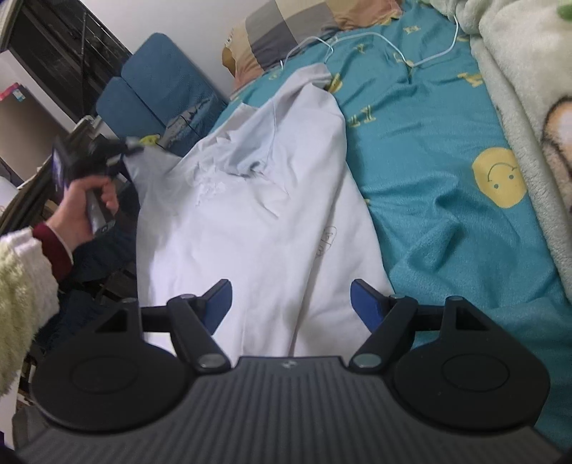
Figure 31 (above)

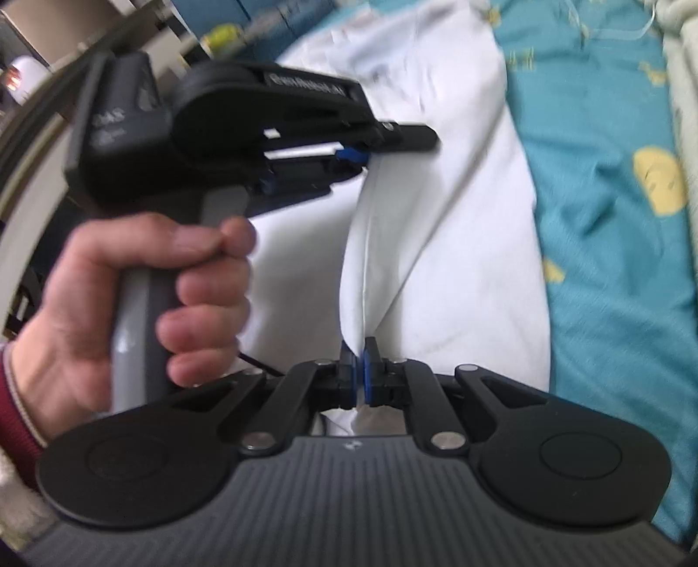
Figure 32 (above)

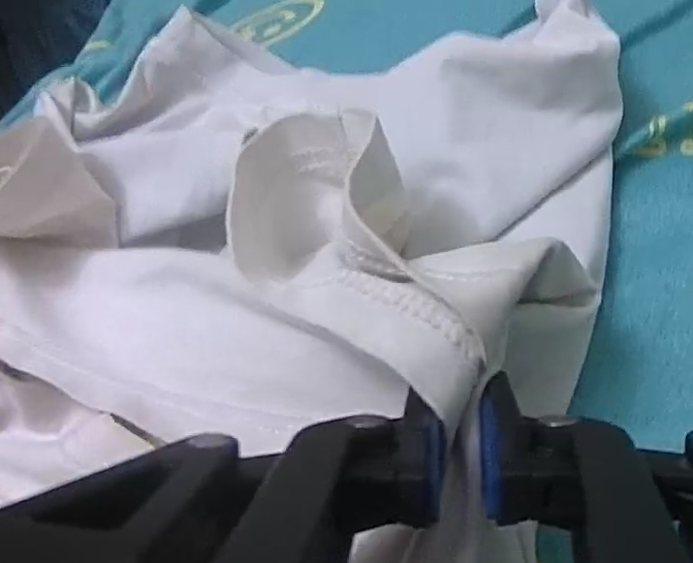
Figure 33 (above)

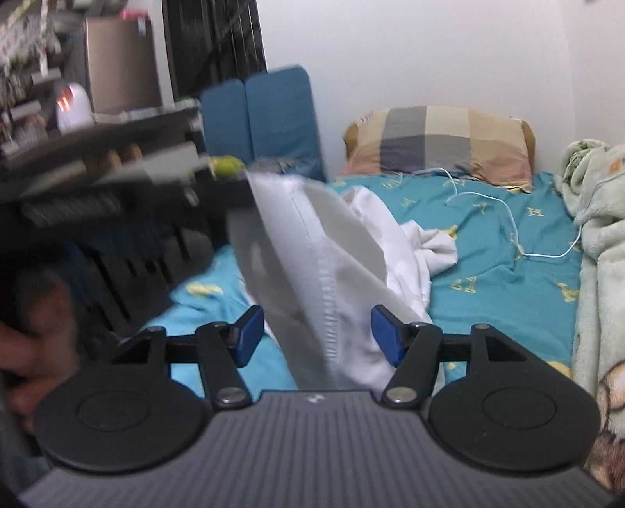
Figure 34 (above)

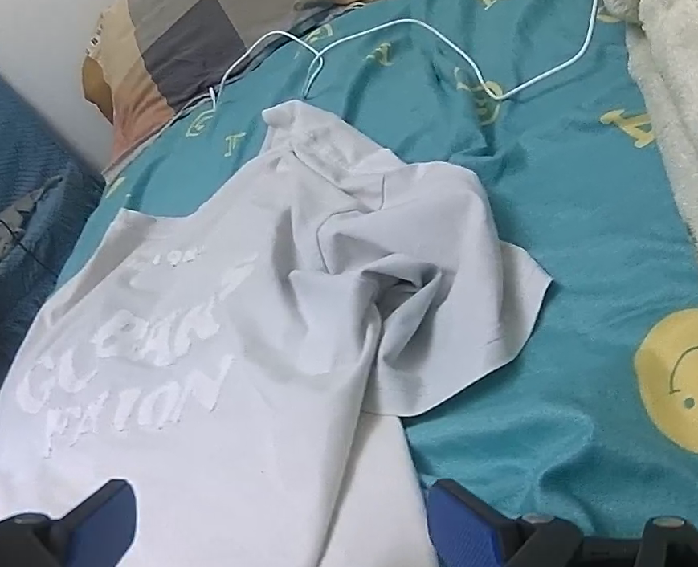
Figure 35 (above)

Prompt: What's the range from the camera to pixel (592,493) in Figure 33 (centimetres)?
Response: 7.5 cm

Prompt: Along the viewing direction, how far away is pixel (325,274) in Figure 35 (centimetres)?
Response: 33.0 cm

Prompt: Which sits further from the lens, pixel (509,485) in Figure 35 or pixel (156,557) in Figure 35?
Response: pixel (156,557) in Figure 35

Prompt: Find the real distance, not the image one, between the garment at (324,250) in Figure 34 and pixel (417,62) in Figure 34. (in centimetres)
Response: 134.1 cm

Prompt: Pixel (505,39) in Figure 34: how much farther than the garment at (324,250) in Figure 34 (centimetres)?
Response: 72.5 cm

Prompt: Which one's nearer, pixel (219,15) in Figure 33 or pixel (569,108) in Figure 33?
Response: pixel (569,108) in Figure 33

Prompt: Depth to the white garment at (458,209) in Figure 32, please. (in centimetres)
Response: 19.8 cm

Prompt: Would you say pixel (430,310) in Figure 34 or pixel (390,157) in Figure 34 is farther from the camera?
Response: pixel (390,157) in Figure 34

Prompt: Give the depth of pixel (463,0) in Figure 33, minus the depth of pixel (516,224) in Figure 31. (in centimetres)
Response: 20.9 cm

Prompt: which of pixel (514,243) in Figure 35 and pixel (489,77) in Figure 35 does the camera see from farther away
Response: pixel (489,77) in Figure 35

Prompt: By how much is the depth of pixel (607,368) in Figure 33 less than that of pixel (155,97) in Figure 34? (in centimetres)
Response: 152.6 cm

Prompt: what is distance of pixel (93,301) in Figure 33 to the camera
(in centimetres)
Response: 19.8 cm

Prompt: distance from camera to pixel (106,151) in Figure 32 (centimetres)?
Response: 10.7 cm

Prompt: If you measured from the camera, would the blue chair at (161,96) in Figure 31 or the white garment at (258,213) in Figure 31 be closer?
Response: the white garment

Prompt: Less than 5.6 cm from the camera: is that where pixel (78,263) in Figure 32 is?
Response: no

